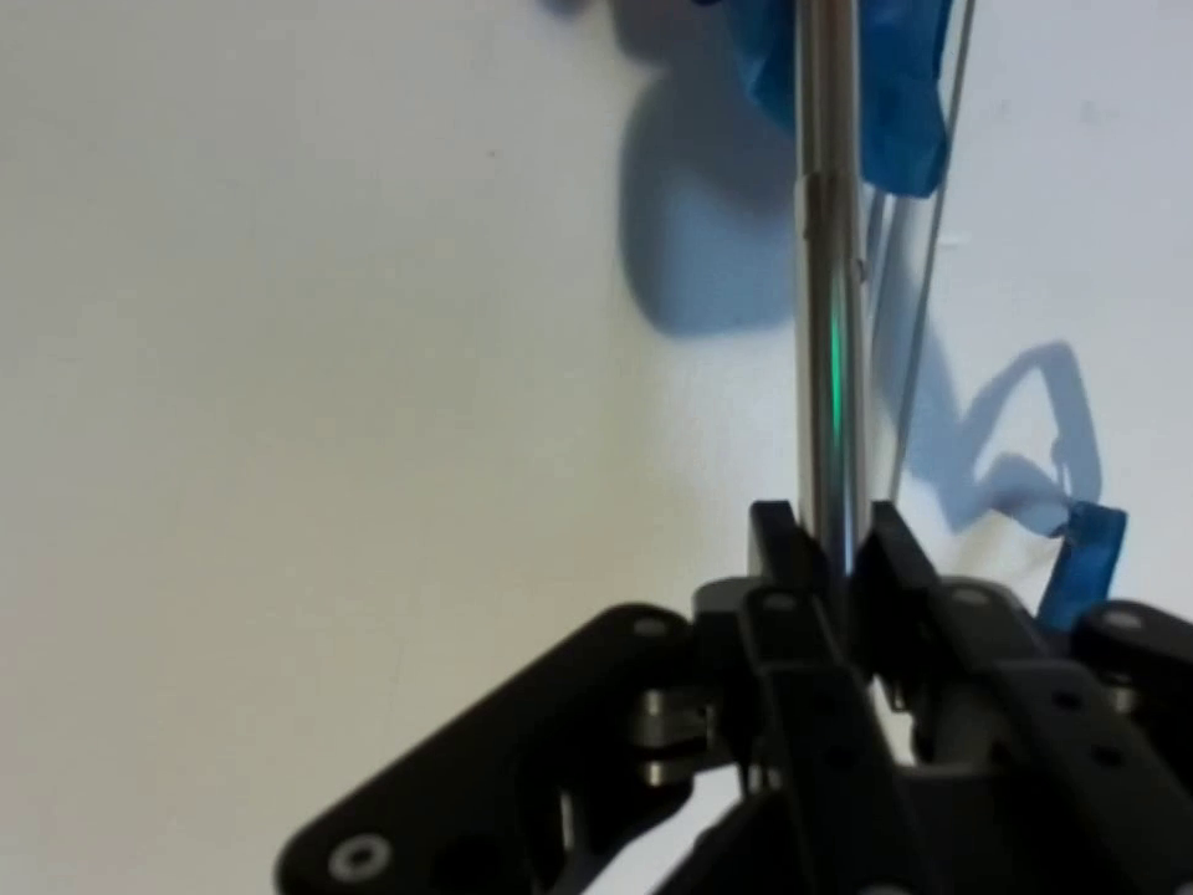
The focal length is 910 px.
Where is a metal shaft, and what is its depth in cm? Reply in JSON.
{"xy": [833, 492], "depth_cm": 15.8}
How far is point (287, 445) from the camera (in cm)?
22.6
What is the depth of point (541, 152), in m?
0.226
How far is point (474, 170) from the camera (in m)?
0.224
